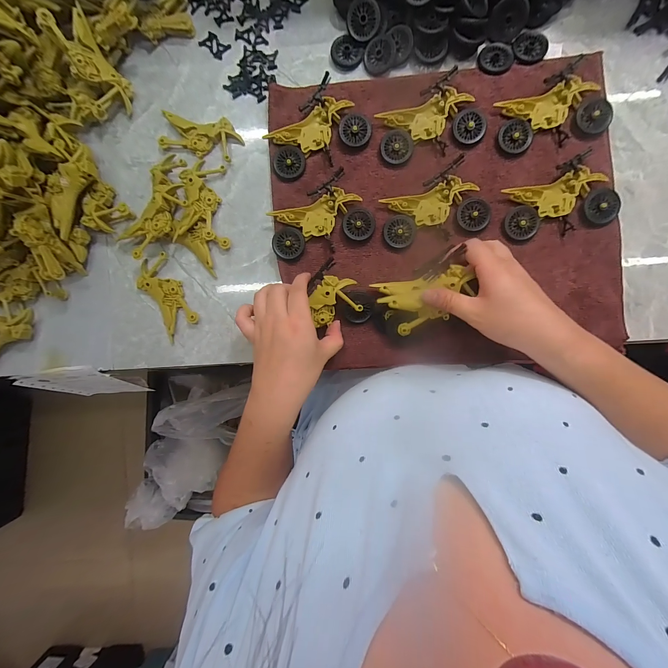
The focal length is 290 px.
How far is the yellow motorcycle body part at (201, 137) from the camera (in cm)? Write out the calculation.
Endpoints: (162, 112), (244, 144)
True size ≈ 10.6 cm
Size in pixels = √((244 − 162)² + (144 − 112)²) = 88 px
Distance from the camera = focal length × true size ÷ size in pixels = 290 × 10.6 ÷ 88 = 34.9 cm
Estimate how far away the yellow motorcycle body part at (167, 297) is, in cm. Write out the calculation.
Endpoints: (158, 255), (196, 324)
True size ≈ 9.5 cm
Size in pixels = √((196 − 158)² + (324 − 255)²) = 79 px
Distance from the camera = focal length × true size ÷ size in pixels = 290 × 9.5 ÷ 79 = 34.9 cm
